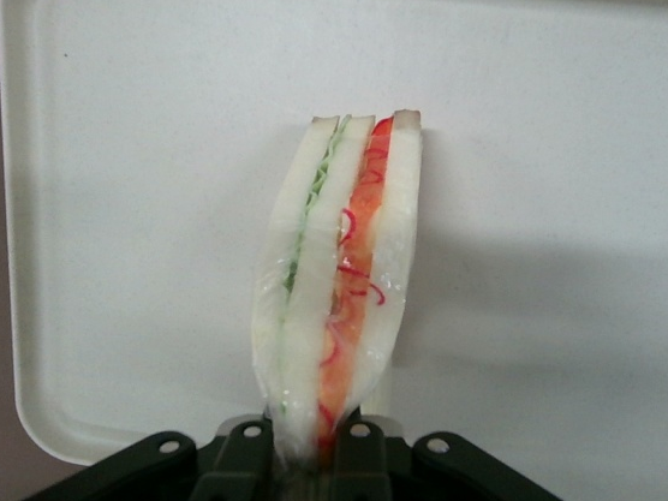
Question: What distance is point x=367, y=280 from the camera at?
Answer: 148 mm

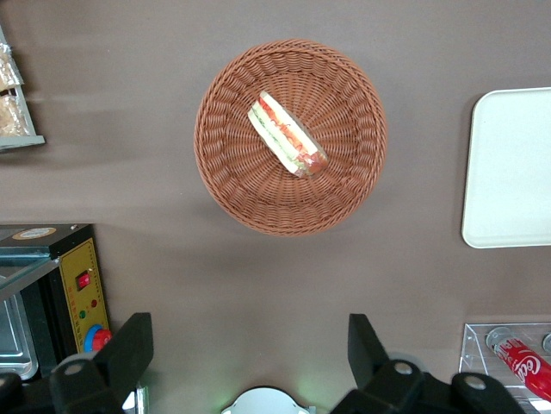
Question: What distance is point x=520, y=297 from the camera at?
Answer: 625 mm

